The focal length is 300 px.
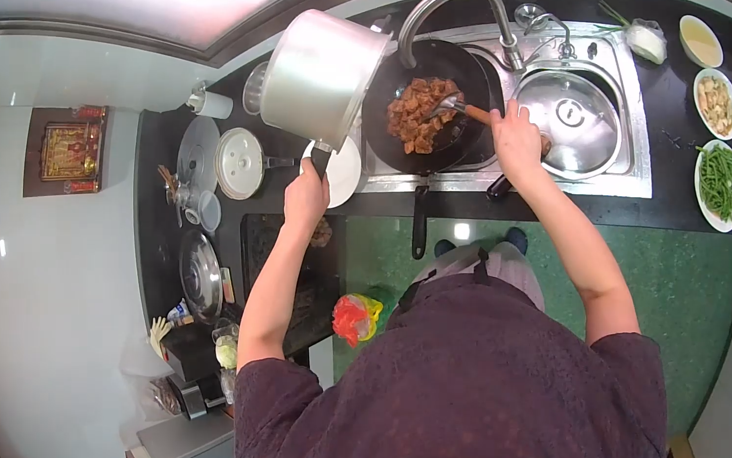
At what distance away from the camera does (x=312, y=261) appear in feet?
6.392

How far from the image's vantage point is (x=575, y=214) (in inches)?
13.59

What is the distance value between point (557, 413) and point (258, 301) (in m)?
0.422

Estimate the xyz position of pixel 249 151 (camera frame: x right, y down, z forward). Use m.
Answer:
(-0.445, -0.296, 1.068)

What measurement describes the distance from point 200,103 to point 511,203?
1250mm

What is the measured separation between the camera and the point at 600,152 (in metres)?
0.588

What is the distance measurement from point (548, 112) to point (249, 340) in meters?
0.864

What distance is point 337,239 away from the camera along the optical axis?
1874 mm

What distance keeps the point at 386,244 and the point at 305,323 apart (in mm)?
661

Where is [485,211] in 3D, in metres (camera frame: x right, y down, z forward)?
(0.280, -0.042, 0.669)

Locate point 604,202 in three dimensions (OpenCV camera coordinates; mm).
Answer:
(537, -60, 521)

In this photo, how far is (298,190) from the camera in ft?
1.698

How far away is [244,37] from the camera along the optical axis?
2.614ft

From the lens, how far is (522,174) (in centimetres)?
40.2

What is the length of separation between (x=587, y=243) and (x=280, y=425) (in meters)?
0.425

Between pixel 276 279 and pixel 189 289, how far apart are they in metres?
1.343

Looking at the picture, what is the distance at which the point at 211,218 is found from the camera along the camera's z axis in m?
1.296

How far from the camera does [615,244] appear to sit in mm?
1117
